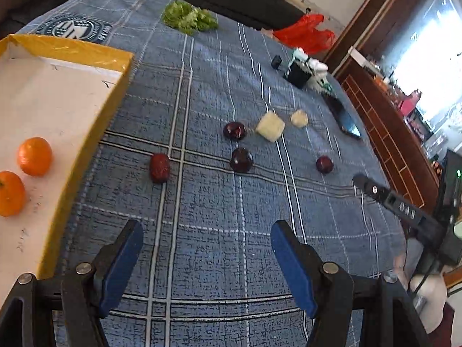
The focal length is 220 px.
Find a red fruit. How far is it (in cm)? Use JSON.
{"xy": [159, 168], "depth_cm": 20.0}
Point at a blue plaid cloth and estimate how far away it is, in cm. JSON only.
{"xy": [207, 312], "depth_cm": 14.9}
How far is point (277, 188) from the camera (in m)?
0.26
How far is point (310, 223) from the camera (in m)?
0.25
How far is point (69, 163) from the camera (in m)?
0.18
